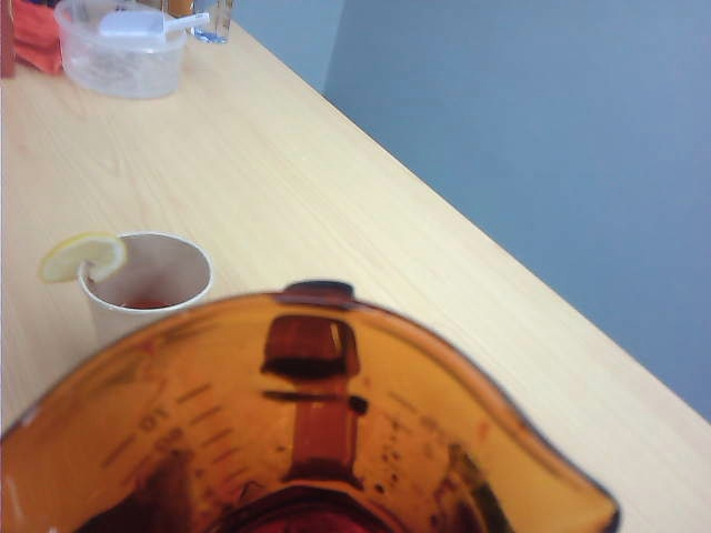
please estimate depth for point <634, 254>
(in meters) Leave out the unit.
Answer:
1.55
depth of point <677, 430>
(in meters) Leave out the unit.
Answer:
0.49
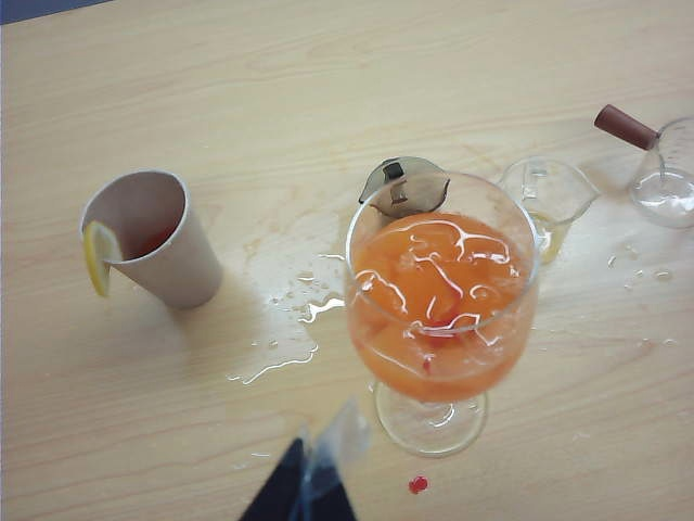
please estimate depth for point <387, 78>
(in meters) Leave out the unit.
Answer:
0.51
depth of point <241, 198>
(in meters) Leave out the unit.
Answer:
0.45
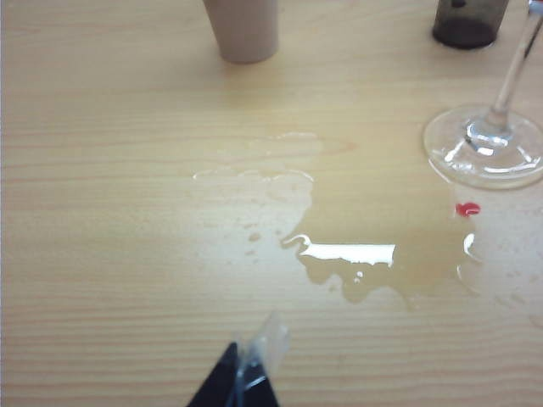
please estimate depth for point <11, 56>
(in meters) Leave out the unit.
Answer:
0.39
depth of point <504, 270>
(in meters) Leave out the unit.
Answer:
0.19
